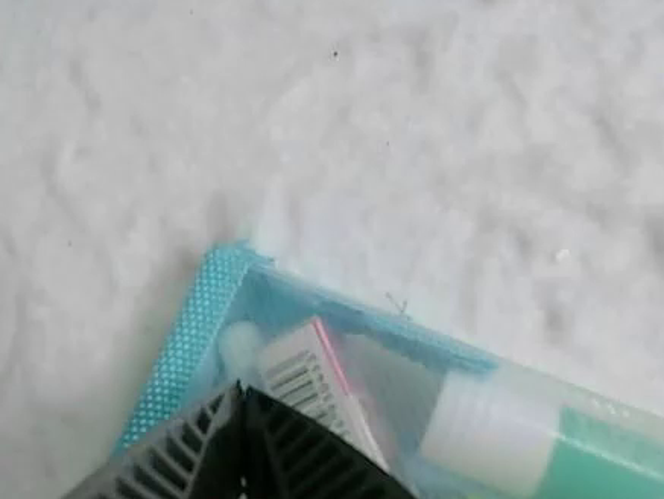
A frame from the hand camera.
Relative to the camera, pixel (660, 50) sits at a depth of 17cm.
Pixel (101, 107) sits 17cm from the camera.
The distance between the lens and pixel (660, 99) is 17cm.
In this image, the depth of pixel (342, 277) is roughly 16cm.
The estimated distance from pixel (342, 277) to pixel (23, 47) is 10cm.
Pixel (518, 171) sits 17cm from the camera.
